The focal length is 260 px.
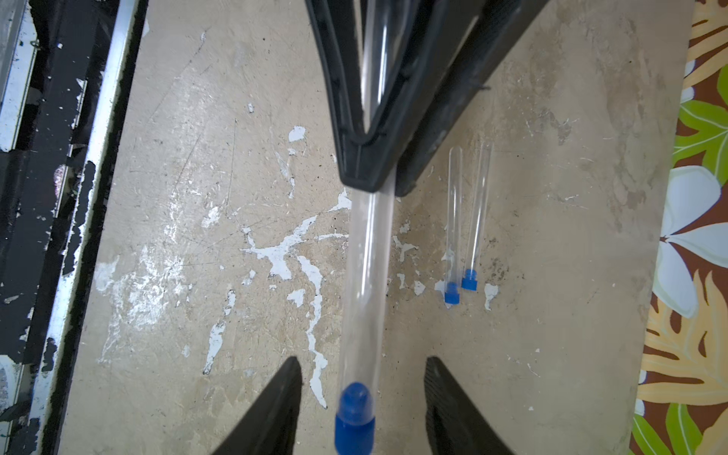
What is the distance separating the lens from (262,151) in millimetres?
227

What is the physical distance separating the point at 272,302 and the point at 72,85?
0.21 meters

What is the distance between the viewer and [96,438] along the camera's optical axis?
0.20 m

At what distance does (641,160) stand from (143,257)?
0.64 m

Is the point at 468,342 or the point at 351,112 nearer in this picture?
the point at 351,112

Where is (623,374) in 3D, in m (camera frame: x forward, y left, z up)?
(0.391, -0.401, -0.211)

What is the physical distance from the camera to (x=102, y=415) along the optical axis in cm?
19.9

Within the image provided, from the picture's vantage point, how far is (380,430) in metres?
0.27

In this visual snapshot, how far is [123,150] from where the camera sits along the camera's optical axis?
0.20 m

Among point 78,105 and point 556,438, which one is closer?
point 78,105

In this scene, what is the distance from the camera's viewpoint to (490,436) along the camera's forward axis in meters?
0.06

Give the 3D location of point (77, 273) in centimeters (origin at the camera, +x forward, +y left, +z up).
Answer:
(19.1, 21.4, -3.3)

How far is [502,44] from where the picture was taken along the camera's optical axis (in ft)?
0.23

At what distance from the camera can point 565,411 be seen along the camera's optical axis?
1.162 ft

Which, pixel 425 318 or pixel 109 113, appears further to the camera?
pixel 425 318

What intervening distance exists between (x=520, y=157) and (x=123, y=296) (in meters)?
0.42

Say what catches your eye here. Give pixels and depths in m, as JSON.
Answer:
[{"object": "mottled beige tabletop", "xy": [176, 196], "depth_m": 0.209}, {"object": "bright-blue stopper", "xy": [354, 411], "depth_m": 0.090}]

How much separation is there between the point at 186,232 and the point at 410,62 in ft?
0.72
